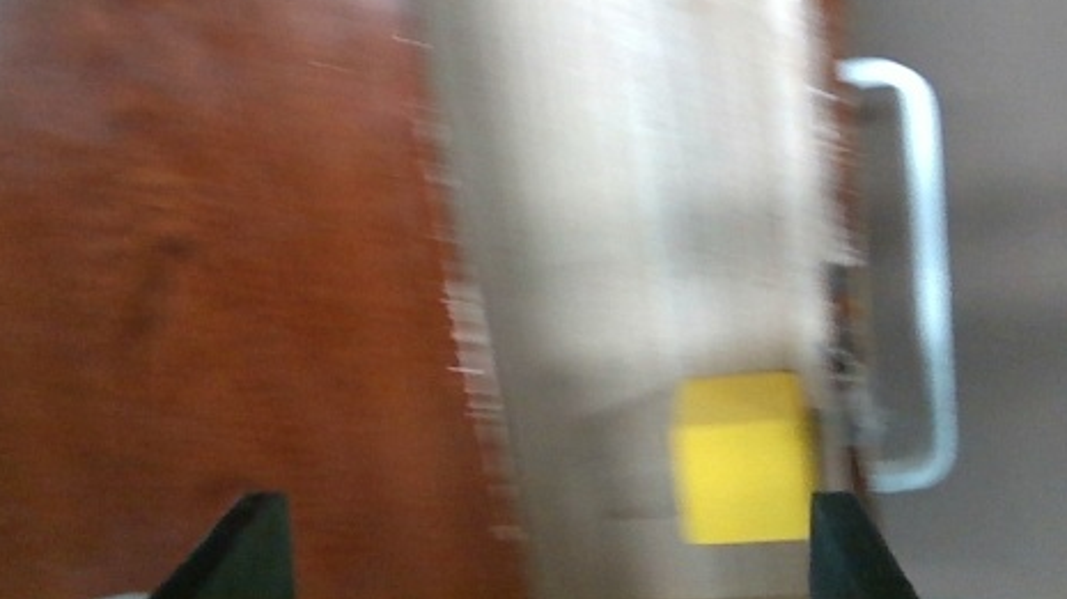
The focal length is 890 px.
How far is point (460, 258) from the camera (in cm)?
29.3
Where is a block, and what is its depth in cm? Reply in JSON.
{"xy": [744, 455], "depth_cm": 29.8}
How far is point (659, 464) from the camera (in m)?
0.357
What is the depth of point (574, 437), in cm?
36.0
